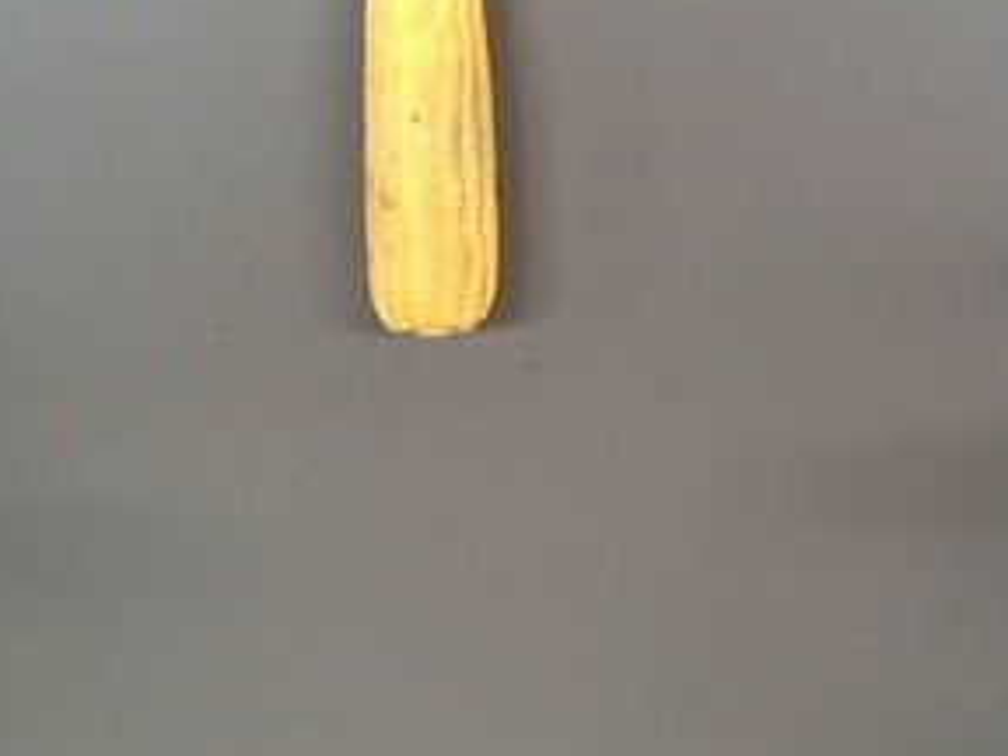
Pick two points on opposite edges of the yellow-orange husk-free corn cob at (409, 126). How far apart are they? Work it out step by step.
Actual span ≈ 4.6 cm
Edge pixels: (365, 126), (491, 126)
Span in pixels = 491 - 365 = 126 px
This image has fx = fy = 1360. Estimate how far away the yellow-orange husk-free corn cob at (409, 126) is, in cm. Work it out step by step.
Distance = focal length · actual span / span in pixels = 1360 · 4.6 / 126 = 49.7 cm
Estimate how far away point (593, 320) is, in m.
0.56
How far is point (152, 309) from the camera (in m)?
0.56
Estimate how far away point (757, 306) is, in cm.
56.5
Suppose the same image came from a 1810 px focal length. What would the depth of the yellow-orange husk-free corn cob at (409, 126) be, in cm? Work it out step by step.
Distance = focal length · actual span / span in pixels = 1810 · 4.6 / 126 = 66.1 cm
